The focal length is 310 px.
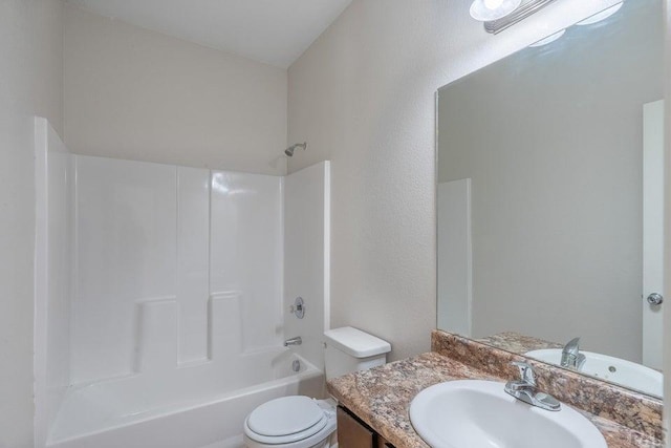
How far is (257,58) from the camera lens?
2.55m

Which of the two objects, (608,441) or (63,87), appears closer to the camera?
(608,441)

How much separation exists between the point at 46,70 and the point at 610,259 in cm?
242

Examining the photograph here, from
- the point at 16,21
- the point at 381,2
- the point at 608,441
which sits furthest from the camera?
the point at 381,2

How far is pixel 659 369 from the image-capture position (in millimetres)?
729

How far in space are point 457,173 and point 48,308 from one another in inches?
74.3

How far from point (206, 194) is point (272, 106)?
3.18ft

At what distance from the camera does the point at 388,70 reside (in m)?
1.56

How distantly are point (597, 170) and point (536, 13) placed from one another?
1.77 ft

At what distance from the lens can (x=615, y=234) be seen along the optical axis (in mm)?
830

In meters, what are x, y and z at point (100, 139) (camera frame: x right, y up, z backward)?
(-1.57, 0.56, -2.06)

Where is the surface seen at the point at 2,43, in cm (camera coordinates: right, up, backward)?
(-108, 58, -100)

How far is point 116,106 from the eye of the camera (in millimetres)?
2102

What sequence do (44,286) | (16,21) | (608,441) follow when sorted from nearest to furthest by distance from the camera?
1. (608,441)
2. (16,21)
3. (44,286)

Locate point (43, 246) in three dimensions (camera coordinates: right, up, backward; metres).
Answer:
(-1.28, -0.10, -1.35)

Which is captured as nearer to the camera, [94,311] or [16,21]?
[16,21]

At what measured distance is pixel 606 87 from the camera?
2.79ft

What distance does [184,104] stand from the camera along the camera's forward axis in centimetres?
233

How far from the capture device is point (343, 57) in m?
1.92

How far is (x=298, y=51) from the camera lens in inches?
95.4

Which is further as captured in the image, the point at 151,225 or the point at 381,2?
the point at 151,225

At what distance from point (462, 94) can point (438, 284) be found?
761mm

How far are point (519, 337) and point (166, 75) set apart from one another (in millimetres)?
2669
